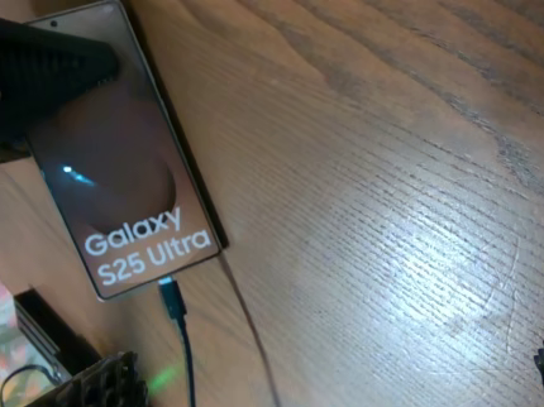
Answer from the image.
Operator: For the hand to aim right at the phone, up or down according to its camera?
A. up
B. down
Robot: A. up
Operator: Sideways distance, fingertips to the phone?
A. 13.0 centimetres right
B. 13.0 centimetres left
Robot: B. 13.0 centimetres left
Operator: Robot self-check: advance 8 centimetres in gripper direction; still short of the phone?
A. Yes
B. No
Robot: A. Yes
